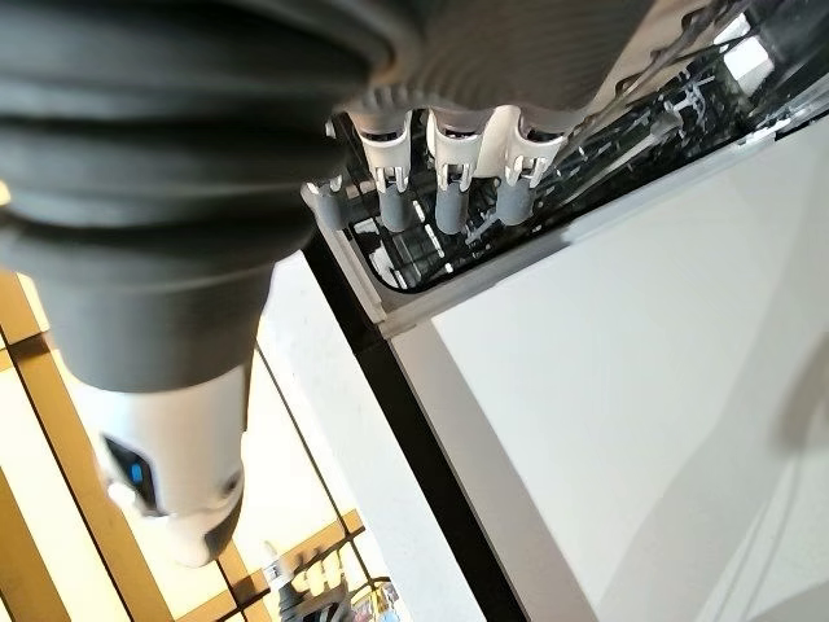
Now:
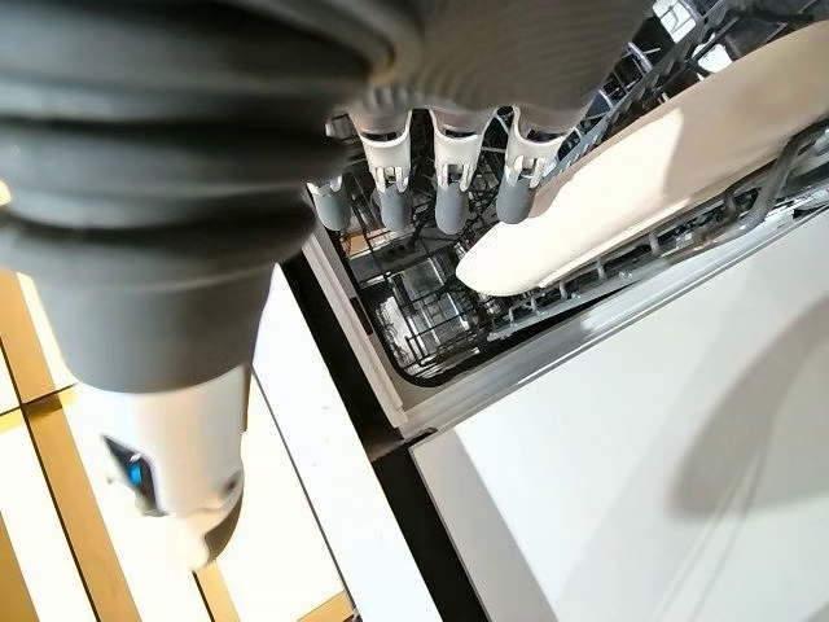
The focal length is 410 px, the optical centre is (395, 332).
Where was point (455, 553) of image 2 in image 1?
[431, 433]
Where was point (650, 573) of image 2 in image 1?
[614, 458]
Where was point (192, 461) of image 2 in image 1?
on the gripper
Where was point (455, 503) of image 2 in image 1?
[432, 389]
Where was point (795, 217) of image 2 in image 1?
[777, 139]
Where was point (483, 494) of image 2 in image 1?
[459, 382]
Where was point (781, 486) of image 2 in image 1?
[743, 387]
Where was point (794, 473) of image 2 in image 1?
[756, 376]
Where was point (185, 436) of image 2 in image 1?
on the gripper
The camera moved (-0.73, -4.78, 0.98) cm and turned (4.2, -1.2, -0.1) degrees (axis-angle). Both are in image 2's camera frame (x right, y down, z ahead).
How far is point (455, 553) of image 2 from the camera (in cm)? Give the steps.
Match in image 1: (431, 433)
Lens distortion: small
Without the rotation = (431, 433) rotated by (-4.2, 1.2, 0.1) degrees = (440, 466)
Parallax in y = 466 - 553 = -87 px
Pixels from centre = 466 - 332 = 134 px
Depth = (focal length * move down - pixels from centre * move ahead) / parallax = (410 * (-4.78) - 134 * 0.98) / (-87) = (-1959.8 - 131.32) / (-87) = -2091.12 / (-87) = 24.0 cm
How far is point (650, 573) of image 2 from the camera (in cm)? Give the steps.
Match in image 1: (614, 458)
Lens distortion: small
Without the rotation = (614, 458) rotated by (-4.2, 1.2, 0.1) degrees = (631, 494)
Parallax in y = 494 - 573 = -79 px
Pixels from centre = 494 - 332 = 162 px
Depth = (focal length * move down - pixels from centre * move ahead) / parallax = (410 * (-4.78) - 162 * 0.98) / (-79) = (-1959.8 - 158.76) / (-79) = -2118.56 / (-79) = 26.8 cm
